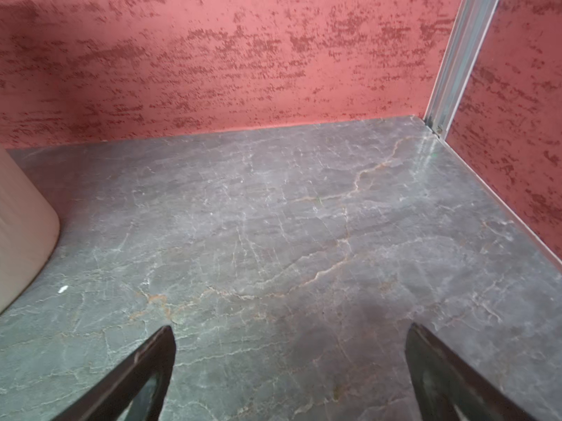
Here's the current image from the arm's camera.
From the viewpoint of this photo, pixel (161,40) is 0.354 m away.
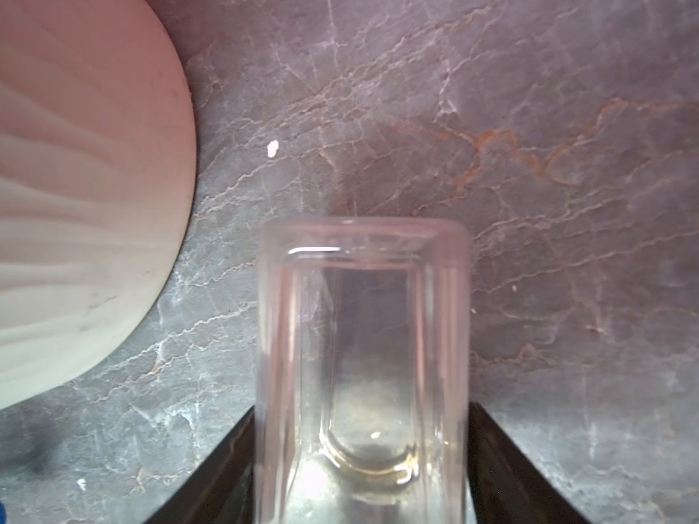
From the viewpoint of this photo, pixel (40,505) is 0.159 m away.
